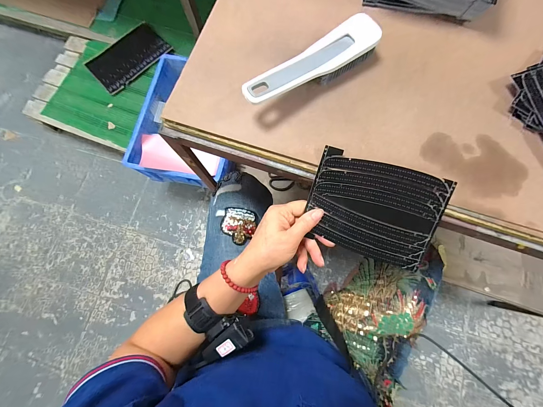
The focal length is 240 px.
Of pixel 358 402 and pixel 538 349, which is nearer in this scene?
pixel 358 402

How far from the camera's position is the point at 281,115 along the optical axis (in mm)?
308

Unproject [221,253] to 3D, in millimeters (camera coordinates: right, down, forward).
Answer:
(-101, 101, 469)

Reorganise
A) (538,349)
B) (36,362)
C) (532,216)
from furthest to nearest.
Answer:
(36,362) > (538,349) > (532,216)

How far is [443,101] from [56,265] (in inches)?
58.62

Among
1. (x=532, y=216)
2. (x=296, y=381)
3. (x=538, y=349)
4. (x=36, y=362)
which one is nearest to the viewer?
(x=296, y=381)

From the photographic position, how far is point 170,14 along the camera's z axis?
49.05 inches

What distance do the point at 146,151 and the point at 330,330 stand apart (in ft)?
2.73

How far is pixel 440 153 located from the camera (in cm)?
29.7

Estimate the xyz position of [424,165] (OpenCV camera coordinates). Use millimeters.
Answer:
(189, -47, 291)

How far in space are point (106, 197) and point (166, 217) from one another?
13.21 inches

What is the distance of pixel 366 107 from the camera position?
31.2 cm

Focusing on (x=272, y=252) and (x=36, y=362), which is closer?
(x=272, y=252)

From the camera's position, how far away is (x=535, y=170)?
290 mm

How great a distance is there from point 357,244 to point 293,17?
339 mm

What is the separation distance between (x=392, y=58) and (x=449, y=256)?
2.262 feet

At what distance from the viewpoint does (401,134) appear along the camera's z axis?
30.5cm

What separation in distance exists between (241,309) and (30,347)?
1.23m

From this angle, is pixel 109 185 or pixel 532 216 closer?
pixel 532 216

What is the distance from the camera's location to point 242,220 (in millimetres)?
487

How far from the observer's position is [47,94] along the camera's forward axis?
1.07 metres

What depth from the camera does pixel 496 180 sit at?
28.9cm

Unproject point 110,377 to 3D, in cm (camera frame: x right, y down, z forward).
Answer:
(-16.7, 18.0, 24.3)
